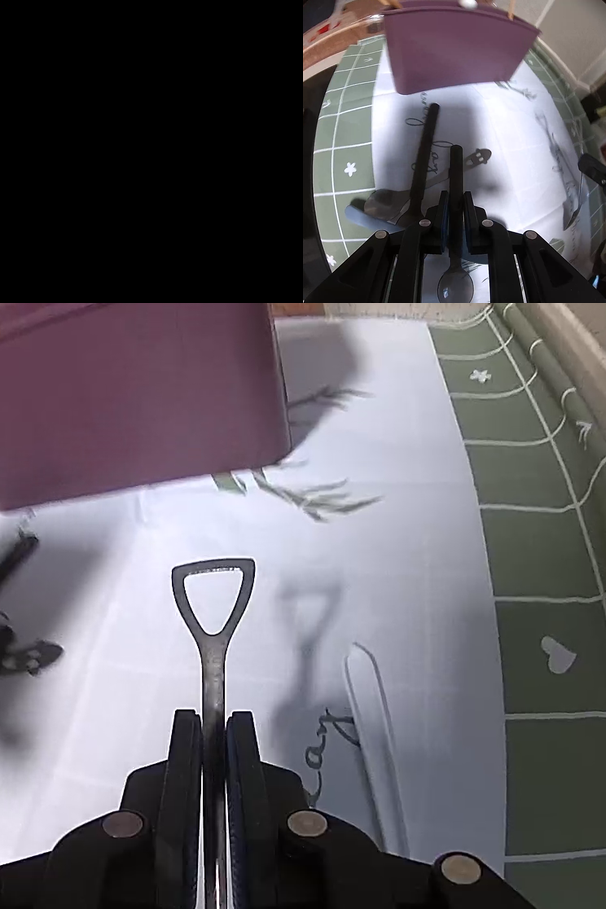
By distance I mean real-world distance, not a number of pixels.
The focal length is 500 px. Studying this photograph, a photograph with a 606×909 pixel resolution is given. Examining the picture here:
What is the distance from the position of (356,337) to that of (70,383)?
212 mm

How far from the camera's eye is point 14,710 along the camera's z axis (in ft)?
0.59

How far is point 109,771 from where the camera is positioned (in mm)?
162

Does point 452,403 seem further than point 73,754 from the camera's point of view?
Yes

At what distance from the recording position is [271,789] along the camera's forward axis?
3.63 inches

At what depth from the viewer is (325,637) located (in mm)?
186

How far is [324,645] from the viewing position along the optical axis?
184 millimetres

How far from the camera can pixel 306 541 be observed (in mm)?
214

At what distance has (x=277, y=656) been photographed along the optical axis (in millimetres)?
184

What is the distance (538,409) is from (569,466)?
49 millimetres

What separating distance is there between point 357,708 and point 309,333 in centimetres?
28.2

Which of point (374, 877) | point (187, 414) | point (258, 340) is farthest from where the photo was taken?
point (187, 414)

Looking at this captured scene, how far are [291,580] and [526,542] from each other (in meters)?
0.10

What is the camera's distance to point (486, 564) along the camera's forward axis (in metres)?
0.20

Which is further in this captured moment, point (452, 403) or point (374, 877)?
point (452, 403)

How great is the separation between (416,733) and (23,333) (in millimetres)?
222

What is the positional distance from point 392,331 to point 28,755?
0.34 metres

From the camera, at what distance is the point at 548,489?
213mm

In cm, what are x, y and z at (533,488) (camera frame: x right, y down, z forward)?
(11.0, -5.4, 21.5)

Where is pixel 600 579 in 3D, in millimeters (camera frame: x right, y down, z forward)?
(124, -10, 181)

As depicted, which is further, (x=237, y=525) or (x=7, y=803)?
(x=237, y=525)

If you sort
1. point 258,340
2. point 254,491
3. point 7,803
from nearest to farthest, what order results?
1. point 7,803
2. point 258,340
3. point 254,491

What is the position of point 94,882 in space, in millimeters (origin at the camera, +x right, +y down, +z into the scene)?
(-29, 41, 61)
